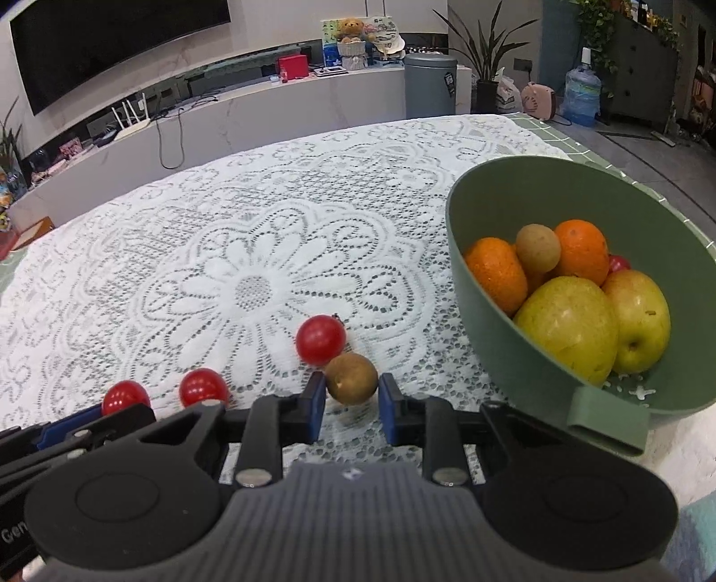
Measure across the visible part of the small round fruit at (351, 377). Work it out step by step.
Actual size ≈ 2.4 cm
Endpoints: (346, 352), (357, 404)
Size in the image = sqrt((357 - 346)^2 + (404 - 352)^2) = 53 px
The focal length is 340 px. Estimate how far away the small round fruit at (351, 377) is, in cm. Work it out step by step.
Depth = focal length * actual size / size in the image = 340 * 2.4 / 53 = 15.4 cm
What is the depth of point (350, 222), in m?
0.297
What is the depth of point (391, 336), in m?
0.209
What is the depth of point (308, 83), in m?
1.332
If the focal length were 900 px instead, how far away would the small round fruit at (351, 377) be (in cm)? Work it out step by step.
Depth = focal length * actual size / size in the image = 900 * 2.4 / 53 = 40.8 cm
